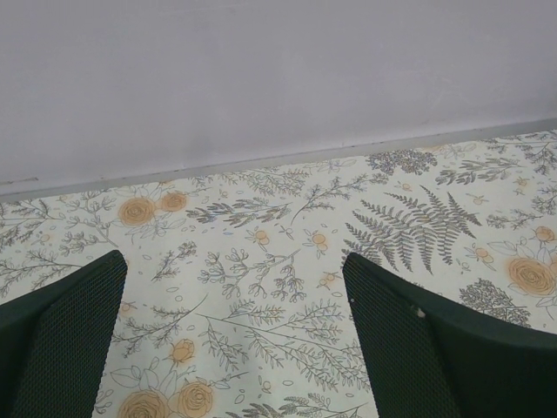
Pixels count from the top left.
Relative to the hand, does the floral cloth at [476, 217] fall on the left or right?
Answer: Right.
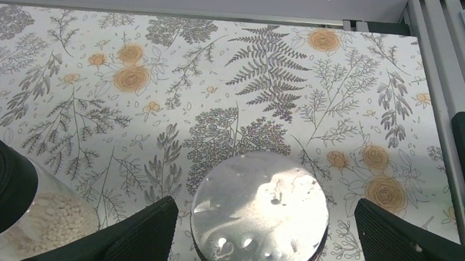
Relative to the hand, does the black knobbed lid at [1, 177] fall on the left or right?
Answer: Left.
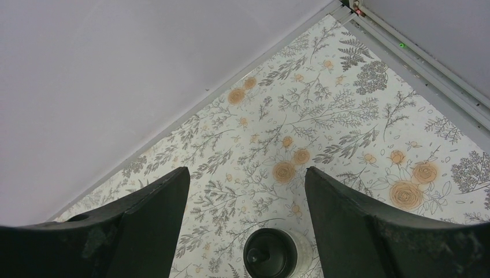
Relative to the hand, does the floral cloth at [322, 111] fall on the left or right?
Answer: Right.
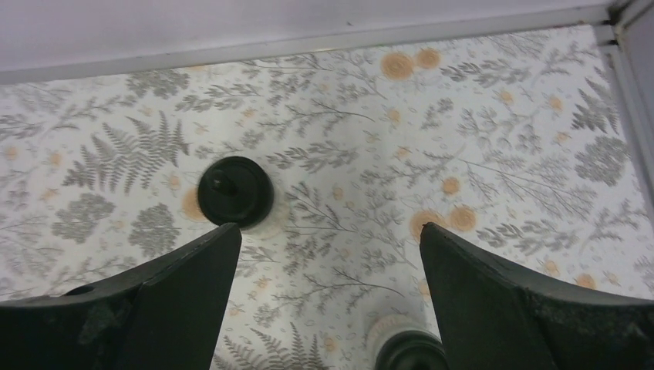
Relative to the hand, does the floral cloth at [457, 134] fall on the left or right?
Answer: Right.
